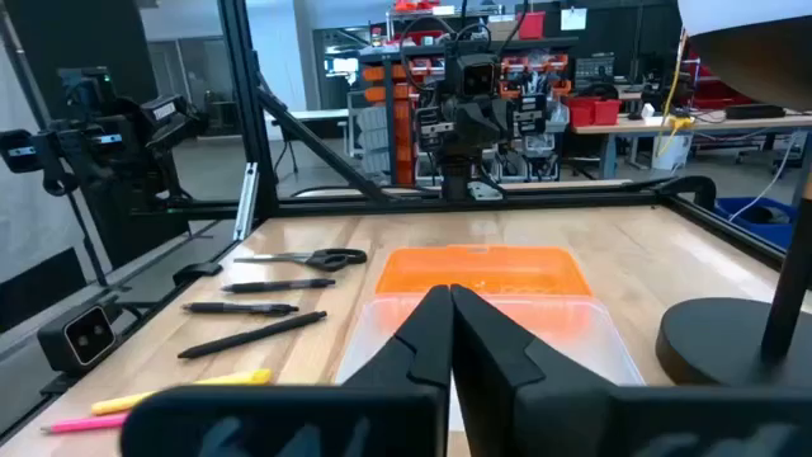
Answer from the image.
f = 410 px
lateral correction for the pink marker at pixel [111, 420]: Left.
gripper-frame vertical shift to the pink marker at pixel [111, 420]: 19 centimetres down.
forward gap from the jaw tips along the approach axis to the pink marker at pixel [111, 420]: 14 centimetres.
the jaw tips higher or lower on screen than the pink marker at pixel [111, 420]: Higher.
